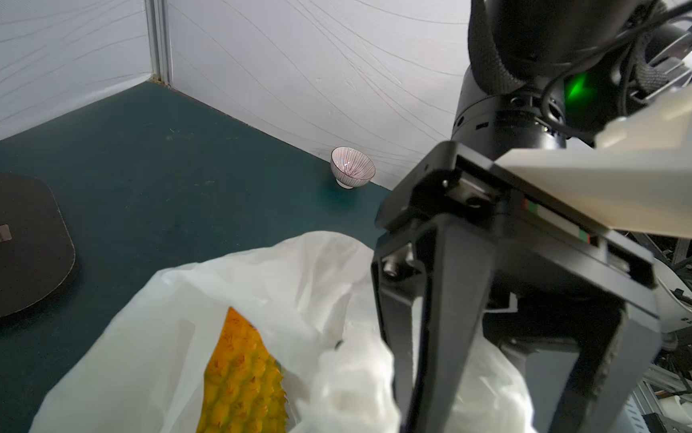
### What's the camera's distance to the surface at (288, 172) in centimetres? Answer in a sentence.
It's roughly 61.5 centimeters from the lens.

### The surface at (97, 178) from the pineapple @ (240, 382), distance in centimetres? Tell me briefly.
~40.9 centimeters

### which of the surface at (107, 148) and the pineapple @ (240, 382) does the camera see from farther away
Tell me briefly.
the surface at (107, 148)

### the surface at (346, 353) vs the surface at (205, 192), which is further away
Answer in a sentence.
The surface at (205, 192) is more distant.

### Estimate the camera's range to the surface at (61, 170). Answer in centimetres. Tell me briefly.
Around 42.8 centimeters.

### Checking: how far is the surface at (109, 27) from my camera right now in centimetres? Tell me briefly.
Looks like 52.3 centimeters.

